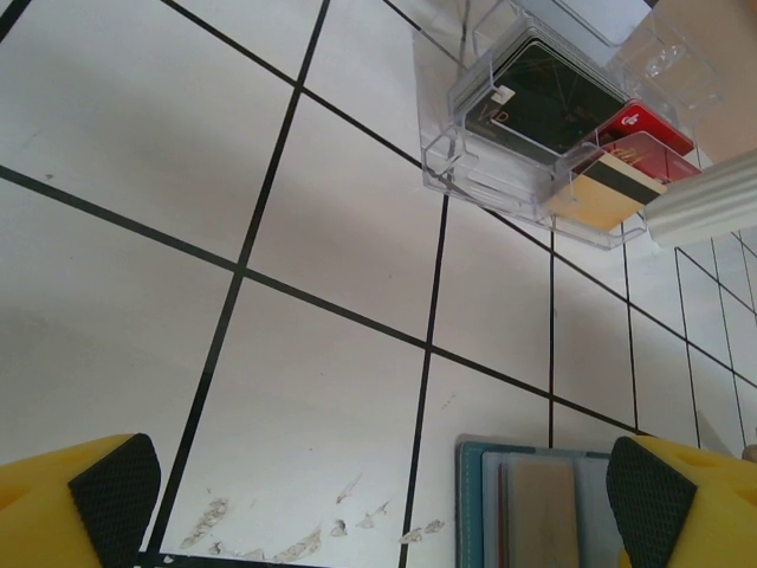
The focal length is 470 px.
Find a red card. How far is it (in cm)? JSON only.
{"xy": [640, 150], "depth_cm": 28.9}
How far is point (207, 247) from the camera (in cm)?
17.7
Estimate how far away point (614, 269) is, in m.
0.369
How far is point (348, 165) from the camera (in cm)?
23.0
